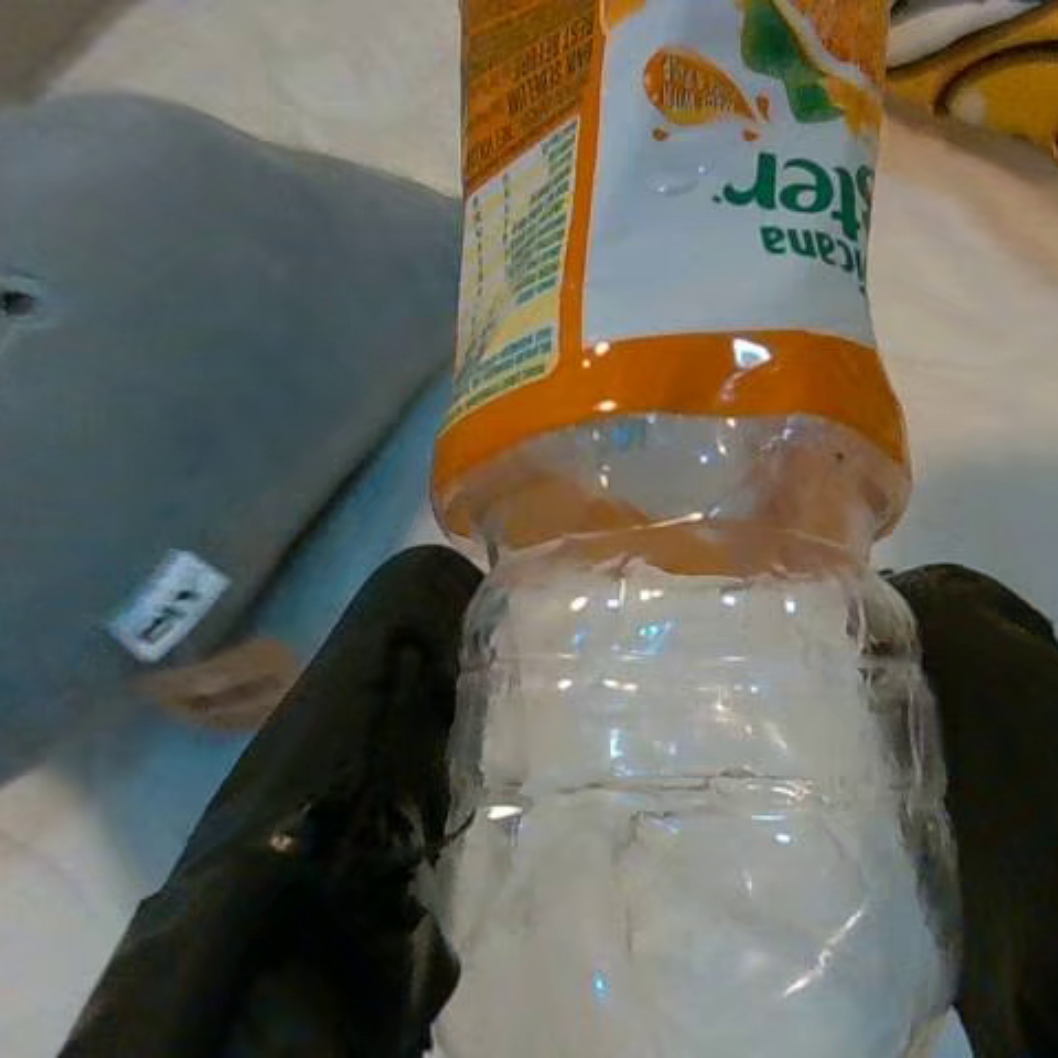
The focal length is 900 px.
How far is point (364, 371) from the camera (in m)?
0.291
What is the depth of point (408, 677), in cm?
7.2
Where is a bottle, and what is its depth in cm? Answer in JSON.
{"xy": [638, 854], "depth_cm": 6.6}
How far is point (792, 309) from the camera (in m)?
0.078
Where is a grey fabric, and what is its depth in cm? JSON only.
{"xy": [177, 318], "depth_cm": 24.9}
